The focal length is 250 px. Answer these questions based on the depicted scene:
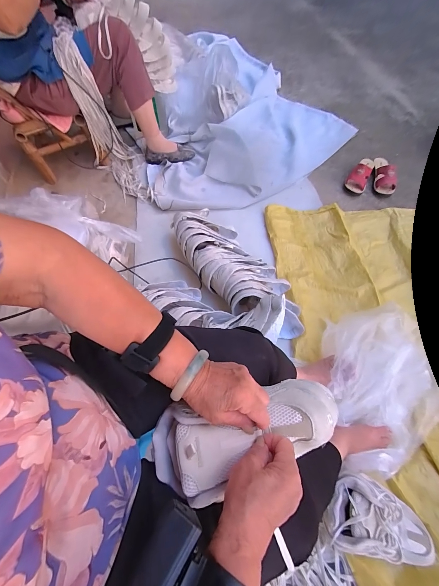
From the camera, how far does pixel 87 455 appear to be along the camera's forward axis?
24.6 centimetres

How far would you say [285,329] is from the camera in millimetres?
772

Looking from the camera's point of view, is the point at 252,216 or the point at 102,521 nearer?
the point at 102,521

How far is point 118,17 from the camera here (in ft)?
2.790

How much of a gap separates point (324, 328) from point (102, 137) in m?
1.169

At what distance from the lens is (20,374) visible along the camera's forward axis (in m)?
0.191

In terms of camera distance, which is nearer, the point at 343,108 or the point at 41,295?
the point at 41,295

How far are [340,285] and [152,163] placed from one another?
0.959 metres

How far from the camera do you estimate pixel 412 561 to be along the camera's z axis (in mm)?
514

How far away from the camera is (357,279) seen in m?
0.833

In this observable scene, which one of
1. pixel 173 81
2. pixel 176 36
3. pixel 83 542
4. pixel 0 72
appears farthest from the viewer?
pixel 176 36

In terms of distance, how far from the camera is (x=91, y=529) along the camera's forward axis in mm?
226

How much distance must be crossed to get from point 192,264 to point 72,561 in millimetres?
672

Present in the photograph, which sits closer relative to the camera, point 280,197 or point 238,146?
point 280,197

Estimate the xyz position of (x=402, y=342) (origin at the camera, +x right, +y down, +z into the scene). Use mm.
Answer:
(486, 133, 661)

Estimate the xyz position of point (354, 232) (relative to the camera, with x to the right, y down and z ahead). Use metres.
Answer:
(0.525, -0.235, 0.968)

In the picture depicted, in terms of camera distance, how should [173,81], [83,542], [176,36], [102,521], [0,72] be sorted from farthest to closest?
[176,36] → [173,81] → [0,72] → [102,521] → [83,542]

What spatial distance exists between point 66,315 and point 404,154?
1.620 metres

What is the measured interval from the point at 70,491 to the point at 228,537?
142 mm

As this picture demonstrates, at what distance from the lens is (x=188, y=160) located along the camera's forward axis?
114.5cm

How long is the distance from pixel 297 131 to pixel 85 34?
912 mm

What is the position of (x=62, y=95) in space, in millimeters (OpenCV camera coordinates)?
(-554, -694, 875)

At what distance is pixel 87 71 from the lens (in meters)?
0.859
